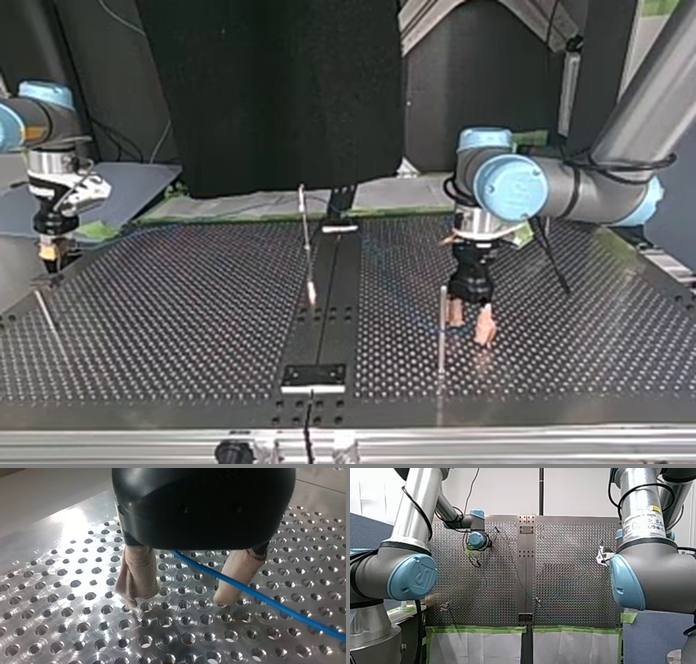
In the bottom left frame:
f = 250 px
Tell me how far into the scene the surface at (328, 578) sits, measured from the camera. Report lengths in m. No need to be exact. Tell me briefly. The surface at (328, 578) appears at a camera distance of 0.20 m.
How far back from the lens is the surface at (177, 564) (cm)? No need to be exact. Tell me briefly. The surface at (177, 564) is at a depth of 22 cm.
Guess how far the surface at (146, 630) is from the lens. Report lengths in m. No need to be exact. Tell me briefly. In camera coordinates, the surface at (146, 630) has a depth of 0.17 m.
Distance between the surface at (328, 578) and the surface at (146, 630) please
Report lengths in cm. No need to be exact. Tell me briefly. The surface at (328, 578) and the surface at (146, 630) are 15 cm apart.
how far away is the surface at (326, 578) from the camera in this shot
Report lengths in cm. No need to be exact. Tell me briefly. Measured from the camera, the surface at (326, 578) is 20 cm away.
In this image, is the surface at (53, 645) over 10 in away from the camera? no
